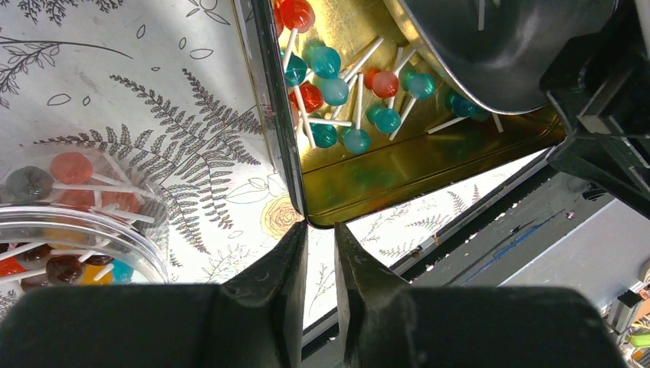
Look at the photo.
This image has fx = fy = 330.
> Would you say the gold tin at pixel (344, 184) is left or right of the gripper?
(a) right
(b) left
(a)
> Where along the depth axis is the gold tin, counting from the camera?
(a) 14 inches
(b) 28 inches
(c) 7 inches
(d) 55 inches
(c)
